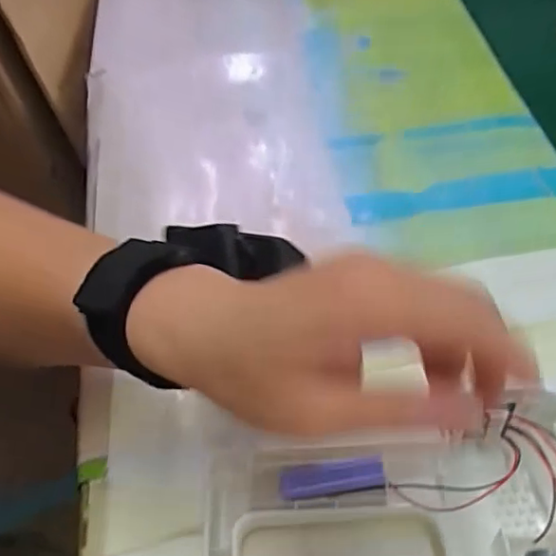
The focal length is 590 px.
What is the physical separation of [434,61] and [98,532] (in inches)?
18.43

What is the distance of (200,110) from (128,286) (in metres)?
0.35

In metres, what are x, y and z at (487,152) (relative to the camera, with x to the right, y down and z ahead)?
(0.158, -0.090, 0.447)

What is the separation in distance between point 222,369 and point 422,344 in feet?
0.22

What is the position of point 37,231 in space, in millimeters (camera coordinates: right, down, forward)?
(-107, -17, 294)

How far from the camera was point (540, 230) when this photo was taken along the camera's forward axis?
387 mm

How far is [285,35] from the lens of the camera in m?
0.61

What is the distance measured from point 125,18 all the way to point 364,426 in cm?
57.4

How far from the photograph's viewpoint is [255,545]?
0.876 feet

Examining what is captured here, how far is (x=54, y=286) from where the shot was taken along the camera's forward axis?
0.29m

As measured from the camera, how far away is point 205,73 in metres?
0.59

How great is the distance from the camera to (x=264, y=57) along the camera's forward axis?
23.19 inches

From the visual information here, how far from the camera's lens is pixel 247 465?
282 mm

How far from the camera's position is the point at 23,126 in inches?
22.52

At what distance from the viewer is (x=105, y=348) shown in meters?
0.24

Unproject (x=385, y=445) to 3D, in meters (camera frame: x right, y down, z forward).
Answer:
(0.052, 0.081, 0.270)
